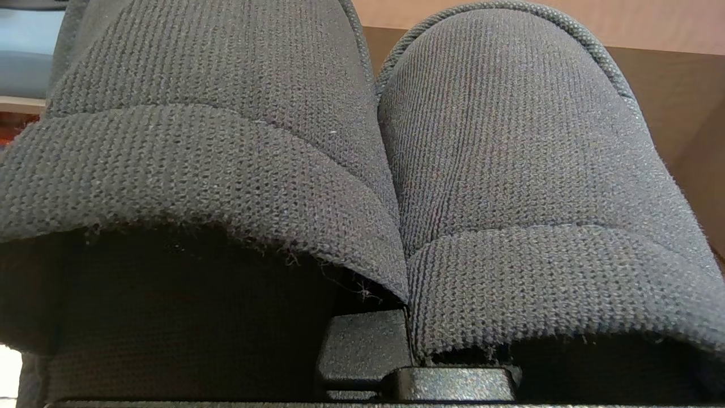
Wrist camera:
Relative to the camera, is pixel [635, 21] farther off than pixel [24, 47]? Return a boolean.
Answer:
false
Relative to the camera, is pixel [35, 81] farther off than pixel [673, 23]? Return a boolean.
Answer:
true
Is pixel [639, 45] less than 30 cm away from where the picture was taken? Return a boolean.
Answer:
false
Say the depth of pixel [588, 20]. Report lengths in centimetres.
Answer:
Estimated at 47.9 cm.
